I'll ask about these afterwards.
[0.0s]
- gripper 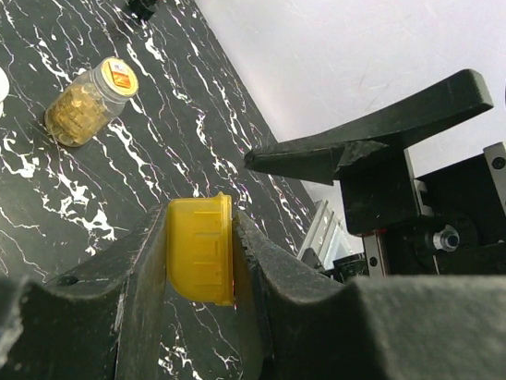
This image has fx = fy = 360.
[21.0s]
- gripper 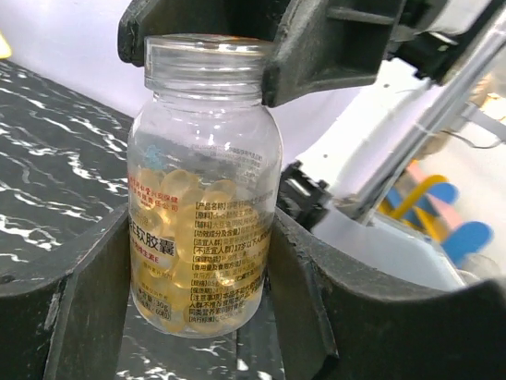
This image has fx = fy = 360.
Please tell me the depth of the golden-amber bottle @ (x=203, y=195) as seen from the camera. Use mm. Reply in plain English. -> That's 102 millimetres.
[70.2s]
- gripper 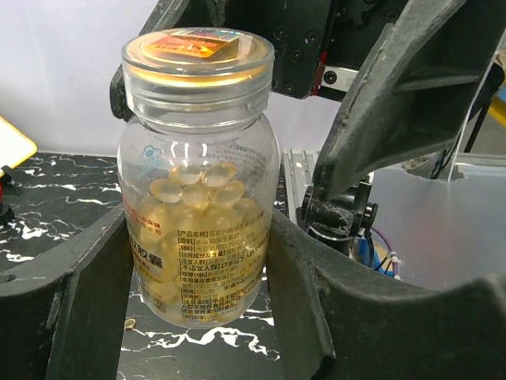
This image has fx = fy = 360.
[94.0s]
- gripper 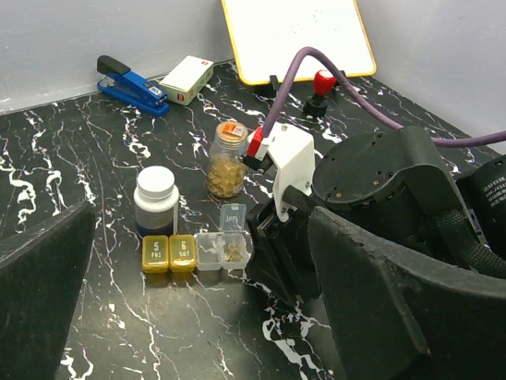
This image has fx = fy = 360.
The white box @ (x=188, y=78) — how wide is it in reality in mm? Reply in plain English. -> It measures about 66 millimetres.
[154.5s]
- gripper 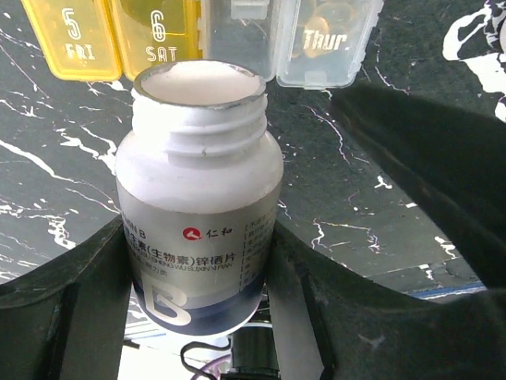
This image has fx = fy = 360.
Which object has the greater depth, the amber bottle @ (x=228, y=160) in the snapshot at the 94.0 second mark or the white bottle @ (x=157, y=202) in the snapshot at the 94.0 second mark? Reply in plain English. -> The amber bottle is farther.
